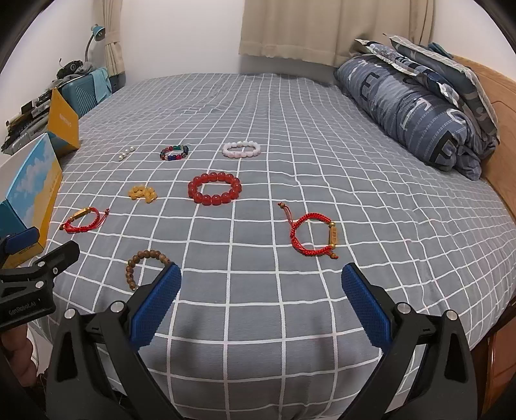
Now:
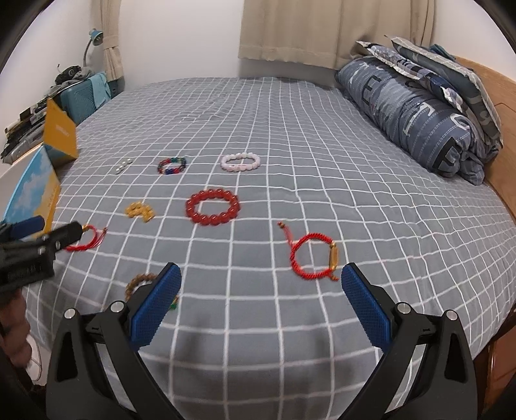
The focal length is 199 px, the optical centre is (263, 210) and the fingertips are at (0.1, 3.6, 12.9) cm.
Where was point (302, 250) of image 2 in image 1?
[301, 229]
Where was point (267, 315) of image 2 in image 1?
[267, 290]
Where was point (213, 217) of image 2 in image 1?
[215, 197]
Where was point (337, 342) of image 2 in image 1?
[338, 318]
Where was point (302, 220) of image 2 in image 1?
[302, 202]
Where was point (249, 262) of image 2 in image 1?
[250, 239]
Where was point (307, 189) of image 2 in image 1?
[306, 174]
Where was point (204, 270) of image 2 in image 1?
[205, 246]
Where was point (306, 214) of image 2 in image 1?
[306, 196]
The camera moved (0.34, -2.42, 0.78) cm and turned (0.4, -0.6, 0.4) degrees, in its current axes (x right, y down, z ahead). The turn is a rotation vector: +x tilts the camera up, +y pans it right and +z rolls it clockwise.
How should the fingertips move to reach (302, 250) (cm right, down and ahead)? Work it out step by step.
Match in image 1: (301, 229)
Lens distortion: small
With the camera's turn undone = (301, 229) rotated by (-0.4, 0.6, -0.4) degrees = (303, 230)
Disparity in y = 230 - 250 = -20 px
Pixels from centre = 230 - 210 = 20 px
Depth = (focal length * move down - pixels from centre * move ahead) / disparity = (199 * (-2.42) - 20 * 0.78) / (-20) = (-481.58 - 15.6) / (-20) = -497.18 / (-20) = 24.9 cm
Right of the camera ≈ 5.0 cm
Down from the camera ≈ 5.2 cm
From the fingertips = (right, down, depth) - fingertips = (5.0, 5.2, 24.9) - (0.1, 3.6, 12.9) = (4.9, 1.6, 12.0) cm
Would closing now pinch that exact spot? no
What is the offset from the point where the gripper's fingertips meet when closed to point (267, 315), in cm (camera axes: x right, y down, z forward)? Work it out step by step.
Match in image 1: (267, 290)
Lens distortion: too large to triangulate
Estimated depth ≈ 17.7 cm
Right of the camera ≈ 0.4 cm
Down from the camera ≈ 10.3 cm
From the fingertips = (right, down, depth) - fingertips = (0.4, 10.3, 17.7) - (0.1, 3.6, 12.9) = (0.3, 6.7, 4.8) cm
Would closing now pinch that exact spot? no
